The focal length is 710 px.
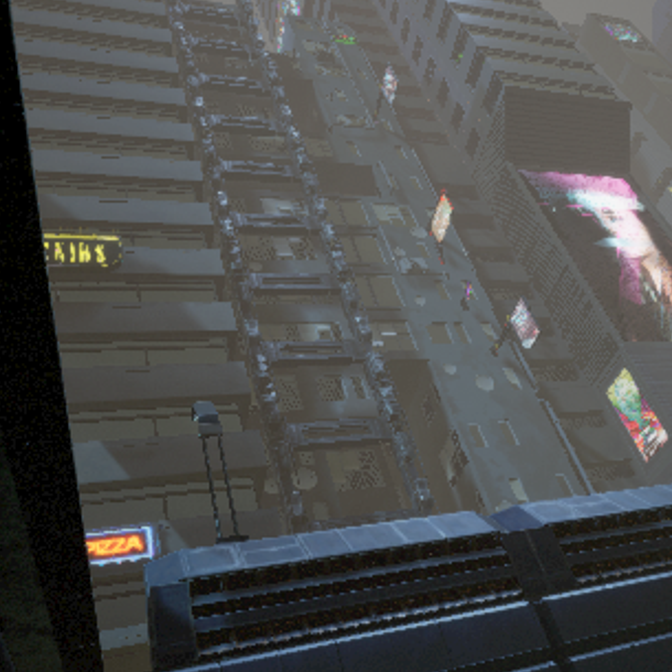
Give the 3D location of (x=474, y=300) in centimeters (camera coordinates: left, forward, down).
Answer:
(-708, 3537, -168)

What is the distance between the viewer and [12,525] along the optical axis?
575cm

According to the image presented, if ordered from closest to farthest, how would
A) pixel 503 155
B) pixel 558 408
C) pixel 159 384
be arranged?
pixel 159 384
pixel 558 408
pixel 503 155

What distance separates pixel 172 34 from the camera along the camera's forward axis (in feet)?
147

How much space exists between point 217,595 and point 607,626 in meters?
5.78

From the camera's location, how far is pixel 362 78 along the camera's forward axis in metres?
49.9

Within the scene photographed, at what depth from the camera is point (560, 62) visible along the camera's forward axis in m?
48.0

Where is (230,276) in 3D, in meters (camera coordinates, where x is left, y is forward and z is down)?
(4.24, 30.51, -2.31)

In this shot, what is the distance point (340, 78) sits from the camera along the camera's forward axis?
4884cm

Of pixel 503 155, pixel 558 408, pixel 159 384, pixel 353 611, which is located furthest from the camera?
pixel 503 155

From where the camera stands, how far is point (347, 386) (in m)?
29.5

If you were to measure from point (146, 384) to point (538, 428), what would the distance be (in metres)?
16.4

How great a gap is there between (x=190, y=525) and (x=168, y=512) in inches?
38.2

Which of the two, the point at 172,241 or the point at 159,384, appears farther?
the point at 172,241

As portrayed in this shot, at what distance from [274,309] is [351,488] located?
8.88 meters

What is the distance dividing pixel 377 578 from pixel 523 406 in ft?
71.6

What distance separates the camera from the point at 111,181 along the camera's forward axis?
31419 millimetres

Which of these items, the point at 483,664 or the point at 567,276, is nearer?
the point at 483,664

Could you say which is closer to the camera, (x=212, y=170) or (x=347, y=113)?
(x=212, y=170)

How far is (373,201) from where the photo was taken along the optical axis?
39.6 metres

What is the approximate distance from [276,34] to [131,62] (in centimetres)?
4301

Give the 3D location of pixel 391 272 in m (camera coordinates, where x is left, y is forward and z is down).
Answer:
(-2.86, 35.43, -3.02)

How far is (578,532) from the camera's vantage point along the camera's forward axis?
11.6 metres
